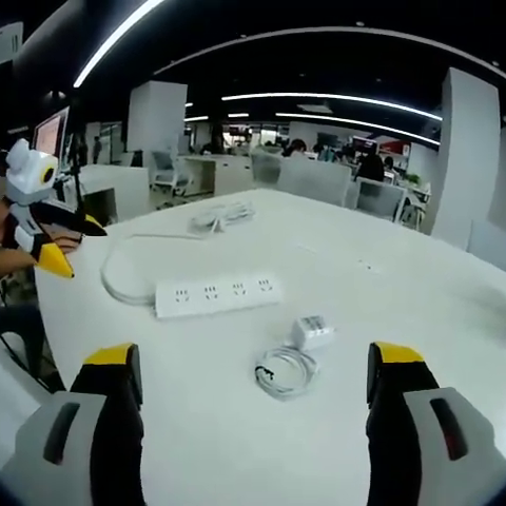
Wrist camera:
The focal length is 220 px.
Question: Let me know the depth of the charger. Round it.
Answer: Roughly 26 cm from the viewpoint.

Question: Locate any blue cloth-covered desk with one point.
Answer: I don't see the blue cloth-covered desk anywhere in the frame.

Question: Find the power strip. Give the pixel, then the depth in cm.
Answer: (218, 294), 33 cm

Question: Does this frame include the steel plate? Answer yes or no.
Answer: no

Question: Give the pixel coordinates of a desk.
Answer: (412, 306)

